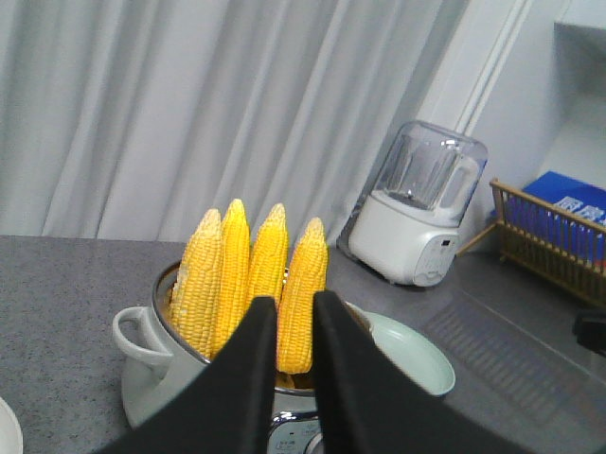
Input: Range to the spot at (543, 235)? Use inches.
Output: 52.6 inches
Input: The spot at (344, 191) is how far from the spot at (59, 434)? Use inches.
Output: 31.1 inches
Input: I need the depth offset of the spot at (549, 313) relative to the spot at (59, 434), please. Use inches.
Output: 31.8 inches
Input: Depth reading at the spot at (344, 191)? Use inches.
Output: 43.5 inches
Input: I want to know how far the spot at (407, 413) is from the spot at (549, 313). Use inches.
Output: 54.0 inches
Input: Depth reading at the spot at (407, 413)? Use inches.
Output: 2.6 inches
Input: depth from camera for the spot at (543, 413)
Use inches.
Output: 30.1 inches
